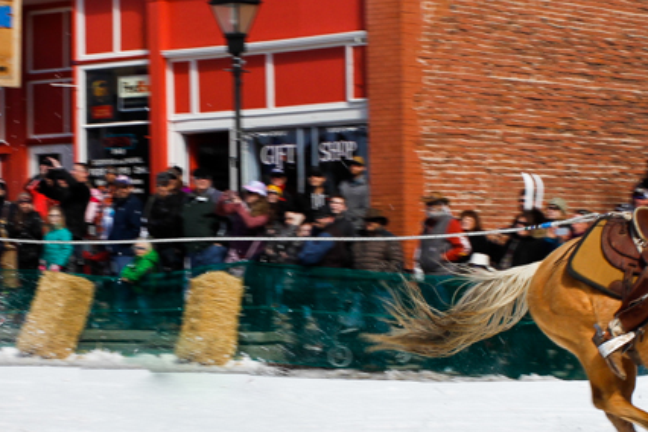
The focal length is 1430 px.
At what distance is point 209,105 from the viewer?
19.6 meters

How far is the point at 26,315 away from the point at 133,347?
1.21m

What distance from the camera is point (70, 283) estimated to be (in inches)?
573

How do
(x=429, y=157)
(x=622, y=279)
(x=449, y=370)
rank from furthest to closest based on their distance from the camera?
(x=429, y=157), (x=449, y=370), (x=622, y=279)

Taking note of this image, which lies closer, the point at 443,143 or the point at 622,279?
the point at 622,279

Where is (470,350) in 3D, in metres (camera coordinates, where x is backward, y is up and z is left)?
(-13.51, -1.28, -1.39)

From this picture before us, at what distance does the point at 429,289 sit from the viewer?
12366 millimetres

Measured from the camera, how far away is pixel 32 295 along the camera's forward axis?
14.7m

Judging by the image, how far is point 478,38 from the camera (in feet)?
60.5

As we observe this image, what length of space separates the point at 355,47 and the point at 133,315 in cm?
551

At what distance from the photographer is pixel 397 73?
58.0 ft

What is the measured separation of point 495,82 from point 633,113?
293cm

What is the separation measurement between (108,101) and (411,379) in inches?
349

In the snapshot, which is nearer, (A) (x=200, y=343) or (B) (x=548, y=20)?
(A) (x=200, y=343)

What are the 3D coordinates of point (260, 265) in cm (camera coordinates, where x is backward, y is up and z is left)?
(-1384, -48, 61)

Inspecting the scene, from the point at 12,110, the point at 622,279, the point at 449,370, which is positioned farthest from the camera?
the point at 12,110

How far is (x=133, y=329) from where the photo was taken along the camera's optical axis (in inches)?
562

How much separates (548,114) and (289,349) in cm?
698

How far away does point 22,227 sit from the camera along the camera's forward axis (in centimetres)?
1661

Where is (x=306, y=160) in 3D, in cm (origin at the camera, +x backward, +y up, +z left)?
(-1876, 73, 23)

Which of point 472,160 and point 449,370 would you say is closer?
point 449,370

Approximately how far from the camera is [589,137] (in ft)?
65.2

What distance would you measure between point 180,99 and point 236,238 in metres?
6.22
